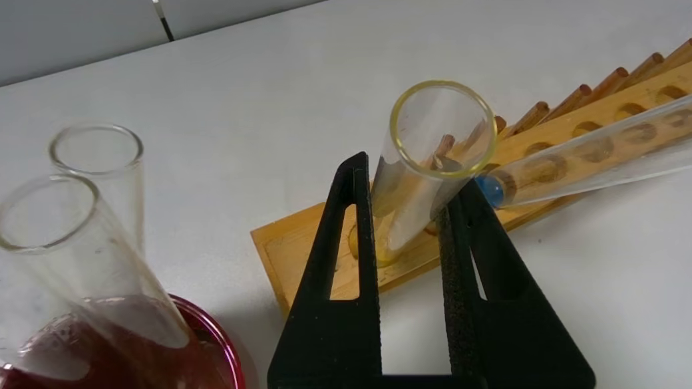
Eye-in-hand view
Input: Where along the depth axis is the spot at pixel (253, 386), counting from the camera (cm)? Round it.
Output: 23 cm
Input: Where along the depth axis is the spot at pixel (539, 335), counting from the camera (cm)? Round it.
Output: 7 cm
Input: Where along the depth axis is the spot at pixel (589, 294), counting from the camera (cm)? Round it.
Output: 26 cm
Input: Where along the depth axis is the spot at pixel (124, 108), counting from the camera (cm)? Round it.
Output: 28 cm
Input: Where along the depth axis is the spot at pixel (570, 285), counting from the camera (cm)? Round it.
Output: 26 cm
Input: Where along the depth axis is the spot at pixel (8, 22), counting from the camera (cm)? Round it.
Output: 24 cm
